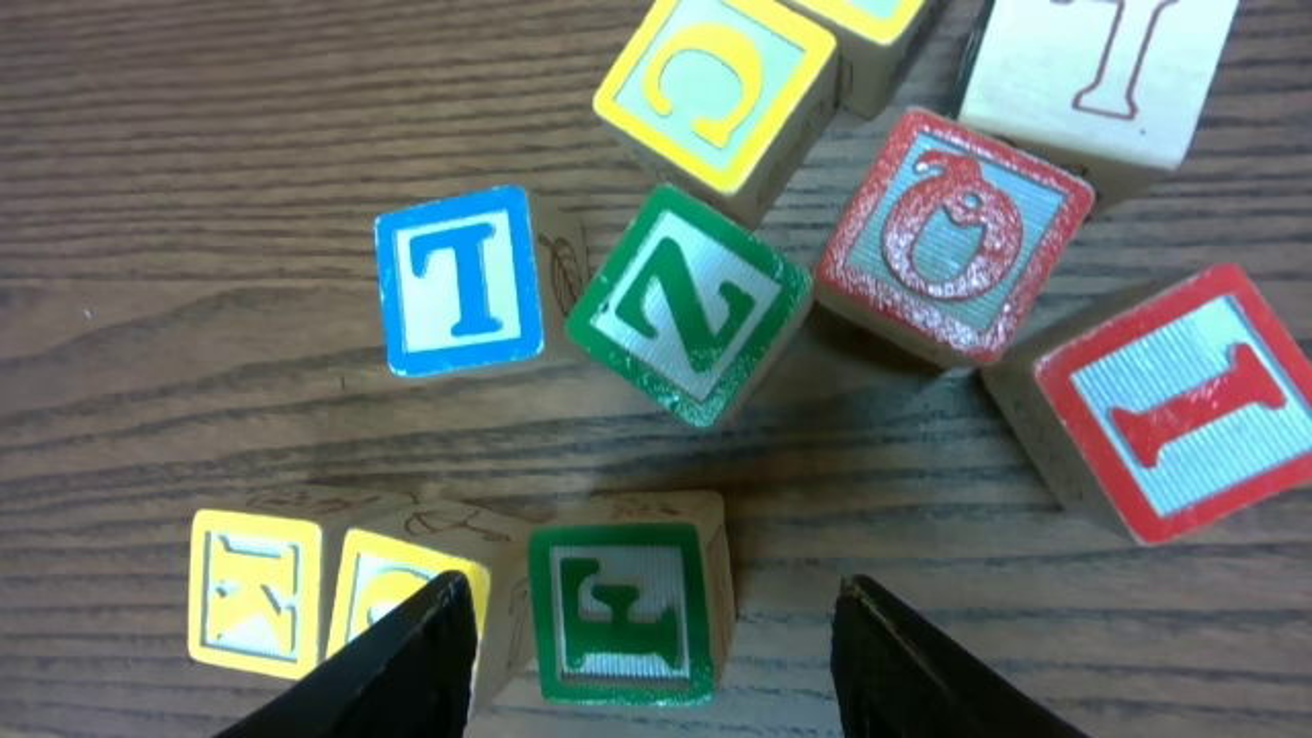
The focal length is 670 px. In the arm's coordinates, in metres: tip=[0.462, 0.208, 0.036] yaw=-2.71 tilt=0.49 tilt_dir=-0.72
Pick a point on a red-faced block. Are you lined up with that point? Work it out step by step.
Red-faced block: pixel (964, 216)
Spot straight below the gripper: (663, 587)
Error right in the picture ≈ 0.044 m
Error up in the picture ≈ 0.057 m
Picture right, in the arm's axes = (cos(yaw), sin(yaw)) = (cos(-2.71), sin(-2.71)) = (-0.908, -0.418)
Picture up, in the arm's axes = (-sin(yaw), cos(yaw)) = (0.418, -0.908)
Move = error right · picture right + error up · picture up = 0.044 · (-0.908, -0.418) + 0.057 · (0.418, -0.908) = (-0.016, -0.070) m
Goal = tip + move = (0.462, 0.208) + (-0.016, -0.070) = (0.446, 0.138) m
Length of the move = √((-0.016)² + (-0.070)²) = 0.072 m
Lined up (within 0.02 m)? 0.072 ≥ 0.02, so no
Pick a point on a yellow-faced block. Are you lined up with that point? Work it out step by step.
Yellow-faced block: pixel (718, 95)
Spot straight below the gripper: (663, 587)
Error right in the picture ≈ 0.007 m
Error up in the picture ≈ 0.078 m
Picture right, in the arm's axes = (cos(yaw), sin(yaw)) = (cos(-2.71), sin(-2.71)) = (-0.908, -0.418)
Picture up, in the arm's axes = (-sin(yaw), cos(yaw)) = (0.418, -0.908)
Move = error right · picture right + error up · picture up = 0.007 · (-0.908, -0.418) + 0.078 · (0.418, -0.908) = (0.026, -0.074) m
Goal = tip + move = (0.462, 0.208) + (0.026, -0.074) = (0.488, 0.134) m
Length of the move = √(0.026² + (-0.074)²) = 0.078 m
Lined up (within 0.02 m)? 0.078 ≥ 0.02, so no
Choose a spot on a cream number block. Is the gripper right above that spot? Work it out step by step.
Cream number block: pixel (1087, 70)
Spot straight below the gripper: (663, 587)
Error right in the picture ≈ 0.060 m
Error up in the picture ≈ 0.077 m
Picture right, in the arm's axes = (cos(yaw), sin(yaw)) = (cos(-2.71), sin(-2.71)) = (-0.908, -0.418)
Picture up, in the arm's axes = (-sin(yaw), cos(yaw)) = (0.418, -0.908)
Move = error right · picture right + error up · picture up = 0.060 · (-0.908, -0.418) + 0.077 · (0.418, -0.908) = (-0.022, -0.095) m
Goal = tip + move = (0.462, 0.208) + (-0.022, -0.095) = (0.440, 0.113) m
Length of the move = √((-0.022)² + (-0.095)²) = 0.098 m
Lined up (within 0.02 m)? 0.098 ≥ 0.02, so no
